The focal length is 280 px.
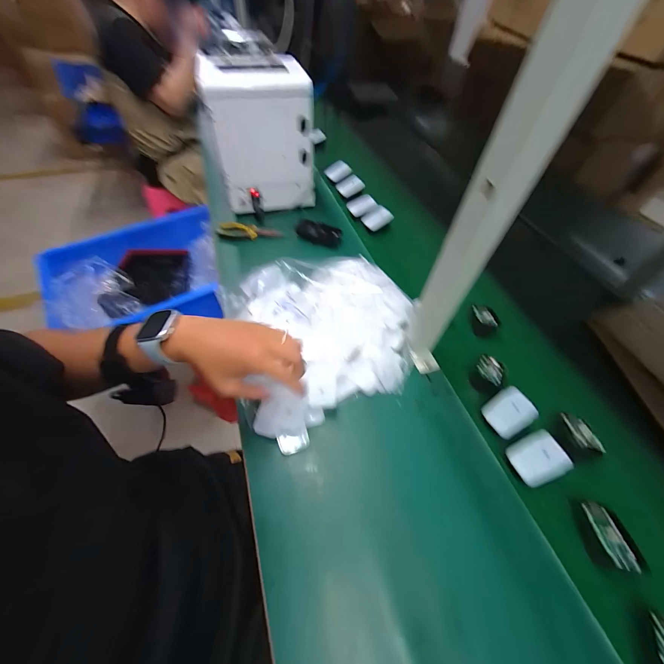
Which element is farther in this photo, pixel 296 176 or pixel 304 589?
pixel 296 176

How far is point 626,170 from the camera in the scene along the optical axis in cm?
130.2

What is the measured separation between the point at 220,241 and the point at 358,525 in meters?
0.65

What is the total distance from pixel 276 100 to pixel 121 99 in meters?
0.96

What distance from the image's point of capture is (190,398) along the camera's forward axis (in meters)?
1.11

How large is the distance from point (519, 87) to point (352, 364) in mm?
358

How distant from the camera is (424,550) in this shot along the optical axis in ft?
1.14

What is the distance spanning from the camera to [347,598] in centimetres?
33.3

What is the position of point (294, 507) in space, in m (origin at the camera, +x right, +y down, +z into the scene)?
(-0.051, 0.238, 0.386)

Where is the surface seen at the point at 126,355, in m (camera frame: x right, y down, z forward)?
(-0.249, 0.029, 0.345)

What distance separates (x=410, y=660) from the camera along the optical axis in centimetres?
29.6

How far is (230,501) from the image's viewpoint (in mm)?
460

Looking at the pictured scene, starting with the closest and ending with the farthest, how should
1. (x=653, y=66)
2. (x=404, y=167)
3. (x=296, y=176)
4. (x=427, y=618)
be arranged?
(x=427, y=618) → (x=296, y=176) → (x=653, y=66) → (x=404, y=167)

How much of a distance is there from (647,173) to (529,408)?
1646mm

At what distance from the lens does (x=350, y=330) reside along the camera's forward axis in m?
0.47

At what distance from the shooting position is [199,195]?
1300mm

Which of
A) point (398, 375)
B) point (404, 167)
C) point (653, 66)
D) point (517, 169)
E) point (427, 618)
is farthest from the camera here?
point (404, 167)

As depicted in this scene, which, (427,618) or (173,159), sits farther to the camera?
(173,159)

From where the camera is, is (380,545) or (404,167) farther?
(404,167)

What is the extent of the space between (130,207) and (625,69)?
2.81 metres

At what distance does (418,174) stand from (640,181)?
102.0cm

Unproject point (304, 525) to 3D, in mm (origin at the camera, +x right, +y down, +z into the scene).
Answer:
(-36, 258, 379)

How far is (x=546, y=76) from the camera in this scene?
0.725 ft
